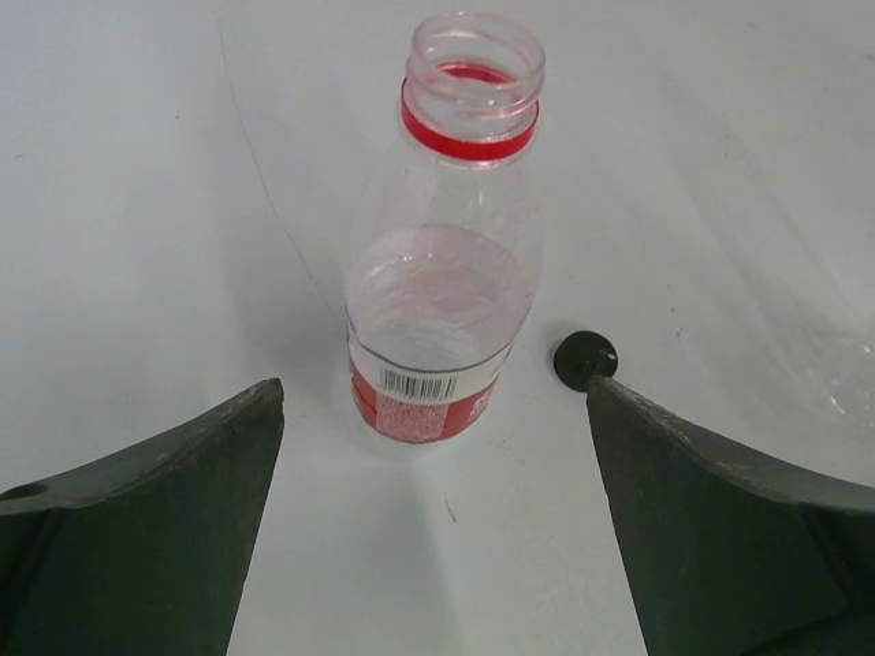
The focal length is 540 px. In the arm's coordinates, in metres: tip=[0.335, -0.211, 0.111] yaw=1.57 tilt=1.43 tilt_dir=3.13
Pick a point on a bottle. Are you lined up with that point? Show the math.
Bottle: pixel (442, 260)
Spot straight below the gripper: (415, 490)
Offset right in the picture ≈ 0.000 m
Offset up in the picture ≈ 0.033 m
Picture right, in the arm's axes = (cos(yaw), sin(yaw)) = (cos(1.57), sin(1.57)) = (0.001, 1.000)
Picture up, in the arm's axes = (-sin(yaw), cos(yaw)) = (-1.000, 0.001)
Move = offset right × picture right + offset up × picture up = 0.000 × (0.001, 1.000) + 0.033 × (-1.000, 0.001) = (-0.033, 0.000) m
Goal = tip + move = (0.335, -0.211) + (-0.033, 0.000) = (0.302, -0.211) m
Distance to move = √((-0.033)² + 0.000²) = 0.033 m
Lined up (within 0.02 m)? 0.033 ≥ 0.02, so no
